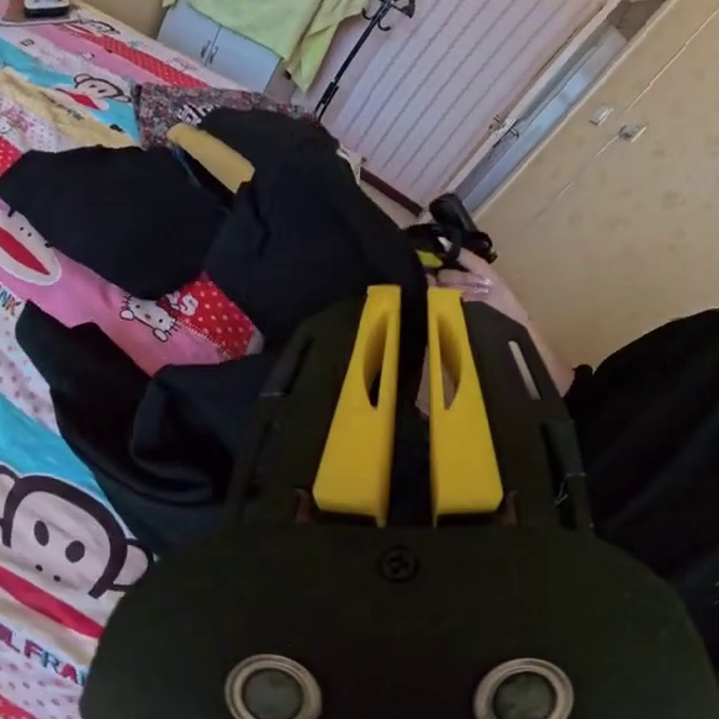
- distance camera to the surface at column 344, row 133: 78.6in
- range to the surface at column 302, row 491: 2.8in
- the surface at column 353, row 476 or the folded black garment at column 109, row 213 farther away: The folded black garment at column 109, row 213
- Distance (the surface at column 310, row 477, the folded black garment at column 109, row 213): 18.7in
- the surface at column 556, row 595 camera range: 1.7in
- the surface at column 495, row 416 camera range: 3.0in
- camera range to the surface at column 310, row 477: 2.9in
